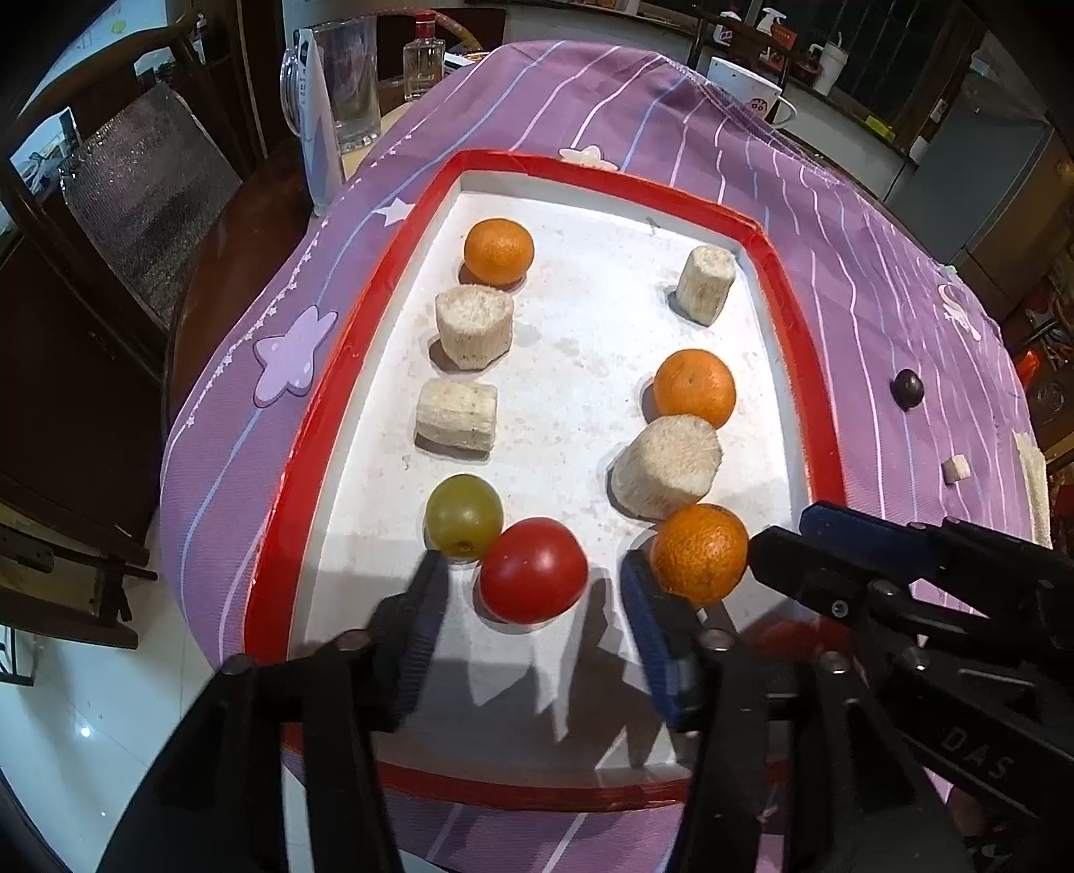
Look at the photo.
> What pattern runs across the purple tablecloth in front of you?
Wavy white and blue stripes
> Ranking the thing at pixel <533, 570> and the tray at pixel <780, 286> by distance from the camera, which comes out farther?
tray
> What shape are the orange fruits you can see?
Round
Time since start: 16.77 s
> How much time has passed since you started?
16.77 s
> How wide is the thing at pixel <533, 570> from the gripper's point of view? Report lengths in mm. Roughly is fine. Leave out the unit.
34
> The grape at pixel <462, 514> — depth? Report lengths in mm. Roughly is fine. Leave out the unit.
122
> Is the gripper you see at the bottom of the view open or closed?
The gripper is open.
